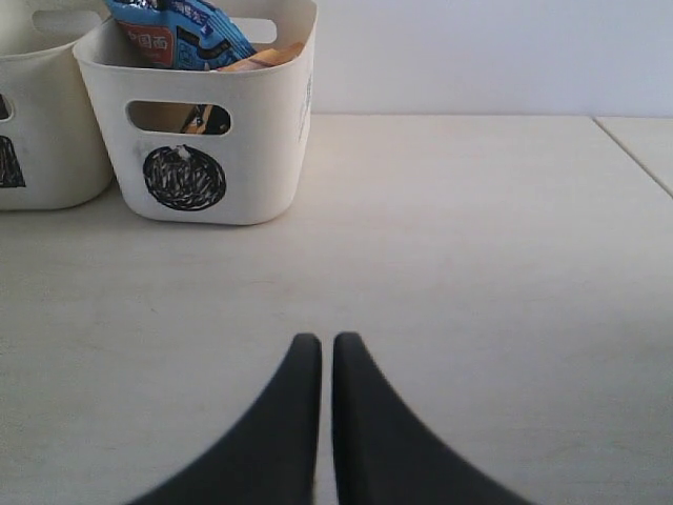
Question: Say the depth of the spot at (623, 204).
Answer: about 51.4 centimeters

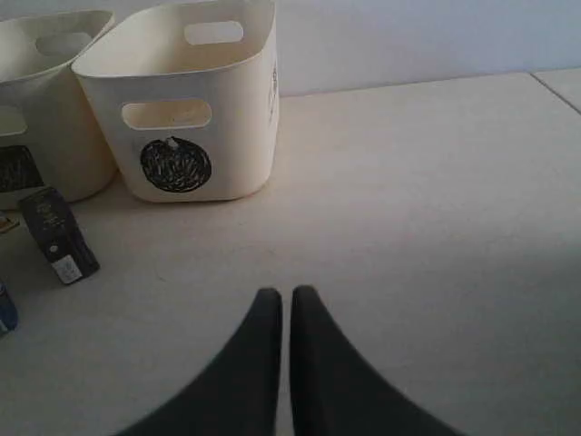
Question: Say the depth of the spot at (273, 242).
Answer: about 40.9 centimeters

